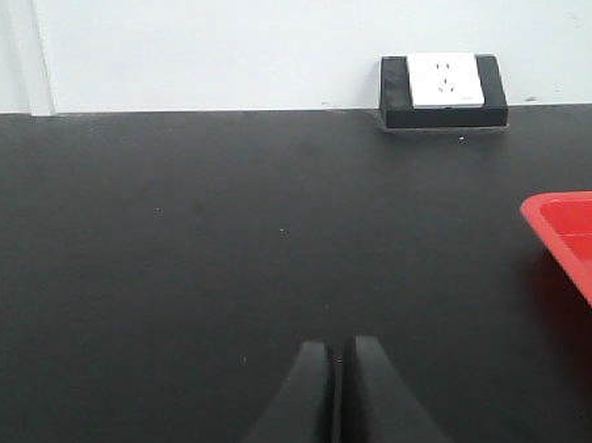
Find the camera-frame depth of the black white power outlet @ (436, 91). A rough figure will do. 781 mm
